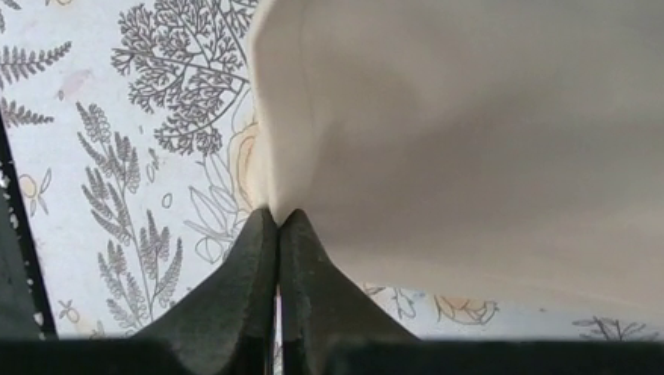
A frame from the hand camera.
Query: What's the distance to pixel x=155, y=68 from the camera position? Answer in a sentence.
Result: Seen from the camera, pixel x=155, y=68 lies at a depth of 19.0 centimetres.
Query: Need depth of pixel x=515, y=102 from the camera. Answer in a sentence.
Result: Seen from the camera, pixel x=515, y=102 lies at a depth of 15.4 centimetres.
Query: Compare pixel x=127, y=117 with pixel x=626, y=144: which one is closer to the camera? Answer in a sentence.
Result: In the depth comparison of pixel x=127, y=117 and pixel x=626, y=144, the closer one is pixel x=626, y=144.
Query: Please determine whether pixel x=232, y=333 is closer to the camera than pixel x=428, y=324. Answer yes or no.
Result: yes
